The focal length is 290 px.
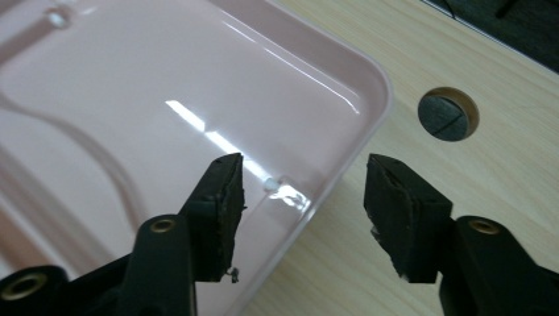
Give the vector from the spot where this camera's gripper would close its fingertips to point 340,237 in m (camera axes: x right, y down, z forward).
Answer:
(0.038, 0.055, 0.106)

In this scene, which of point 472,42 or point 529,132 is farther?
point 472,42

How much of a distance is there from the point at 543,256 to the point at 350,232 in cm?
13.8

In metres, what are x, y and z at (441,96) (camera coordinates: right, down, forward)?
(0.142, -0.053, 0.250)

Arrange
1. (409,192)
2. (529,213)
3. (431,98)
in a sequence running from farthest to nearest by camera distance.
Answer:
1. (431,98)
2. (529,213)
3. (409,192)

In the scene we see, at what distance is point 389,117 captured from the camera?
24.1 cm

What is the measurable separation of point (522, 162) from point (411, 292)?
0.444 feet

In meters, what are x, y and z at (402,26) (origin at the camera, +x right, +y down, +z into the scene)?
(0.114, -0.121, 0.263)

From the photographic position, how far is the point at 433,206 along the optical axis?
0.223 ft

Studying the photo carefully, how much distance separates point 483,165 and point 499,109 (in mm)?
51

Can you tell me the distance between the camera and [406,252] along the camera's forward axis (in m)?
0.074

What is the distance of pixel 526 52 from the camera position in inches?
36.38

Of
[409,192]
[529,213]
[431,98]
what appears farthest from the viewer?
[431,98]

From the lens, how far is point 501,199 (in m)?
0.217

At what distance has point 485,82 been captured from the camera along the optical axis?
0.243m

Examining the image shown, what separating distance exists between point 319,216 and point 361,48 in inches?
6.16

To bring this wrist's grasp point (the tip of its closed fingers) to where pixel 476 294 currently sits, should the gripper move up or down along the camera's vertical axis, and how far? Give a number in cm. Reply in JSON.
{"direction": "down", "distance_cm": 1.8}

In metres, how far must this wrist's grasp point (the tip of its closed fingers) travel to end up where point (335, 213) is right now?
0.122

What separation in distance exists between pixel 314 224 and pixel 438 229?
0.157 meters

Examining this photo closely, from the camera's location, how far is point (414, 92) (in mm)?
245

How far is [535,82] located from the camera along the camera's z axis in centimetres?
24.0

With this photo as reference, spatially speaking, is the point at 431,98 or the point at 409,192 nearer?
the point at 409,192

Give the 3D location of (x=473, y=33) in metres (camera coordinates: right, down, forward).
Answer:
(0.176, -0.112, 0.256)

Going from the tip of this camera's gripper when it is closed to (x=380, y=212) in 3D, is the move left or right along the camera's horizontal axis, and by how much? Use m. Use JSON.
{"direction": "right", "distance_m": 0.023}

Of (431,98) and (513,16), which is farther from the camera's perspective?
(513,16)

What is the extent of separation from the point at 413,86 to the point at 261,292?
8.28 inches

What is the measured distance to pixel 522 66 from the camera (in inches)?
9.64
